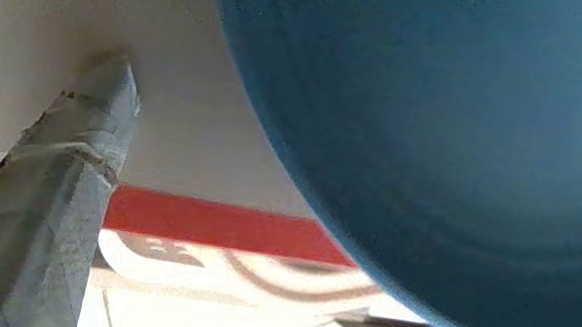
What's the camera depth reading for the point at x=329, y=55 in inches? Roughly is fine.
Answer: 5 inches.
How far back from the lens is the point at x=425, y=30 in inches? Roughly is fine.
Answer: 6 inches.
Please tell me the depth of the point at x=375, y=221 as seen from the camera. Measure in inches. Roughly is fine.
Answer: 5 inches.
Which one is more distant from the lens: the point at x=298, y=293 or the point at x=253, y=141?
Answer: The point at x=298, y=293.
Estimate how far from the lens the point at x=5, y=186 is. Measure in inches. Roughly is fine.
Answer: 4 inches.
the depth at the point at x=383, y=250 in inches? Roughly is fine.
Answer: 5 inches.
